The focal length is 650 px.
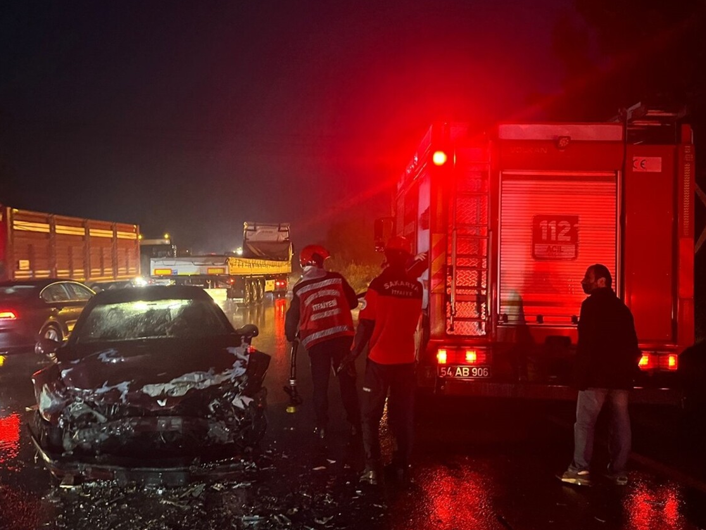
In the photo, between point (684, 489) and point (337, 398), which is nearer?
point (684, 489)

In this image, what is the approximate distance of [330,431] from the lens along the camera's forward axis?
671cm

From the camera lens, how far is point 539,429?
6930mm

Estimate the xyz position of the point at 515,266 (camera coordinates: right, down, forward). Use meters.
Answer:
(1.58, 0.02, 6.42)

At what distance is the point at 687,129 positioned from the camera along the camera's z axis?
6.31m

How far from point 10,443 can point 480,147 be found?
17.8ft

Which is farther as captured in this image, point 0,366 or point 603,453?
point 0,366

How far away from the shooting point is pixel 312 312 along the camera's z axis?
6147 mm

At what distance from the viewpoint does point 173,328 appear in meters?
6.29

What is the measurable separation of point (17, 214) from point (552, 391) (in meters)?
14.4

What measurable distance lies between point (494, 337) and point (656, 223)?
189 centimetres

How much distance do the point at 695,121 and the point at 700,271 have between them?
3365 mm

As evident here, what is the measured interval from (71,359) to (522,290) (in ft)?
13.5

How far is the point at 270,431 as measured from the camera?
22.0 ft

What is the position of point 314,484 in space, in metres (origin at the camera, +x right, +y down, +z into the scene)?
(-0.30, 1.71, 5.09)

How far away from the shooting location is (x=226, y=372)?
4.90m

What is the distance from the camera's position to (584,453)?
16.9 feet

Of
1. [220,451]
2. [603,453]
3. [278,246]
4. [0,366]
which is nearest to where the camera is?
[220,451]

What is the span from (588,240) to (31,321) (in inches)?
340

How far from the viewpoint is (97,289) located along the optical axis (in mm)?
17066

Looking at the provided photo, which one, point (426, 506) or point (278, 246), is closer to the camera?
point (426, 506)

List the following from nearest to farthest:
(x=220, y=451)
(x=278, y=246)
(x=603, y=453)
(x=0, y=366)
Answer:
(x=220, y=451) → (x=603, y=453) → (x=0, y=366) → (x=278, y=246)

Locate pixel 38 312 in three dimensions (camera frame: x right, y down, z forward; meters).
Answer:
(-5.19, 0.79, 10.72)
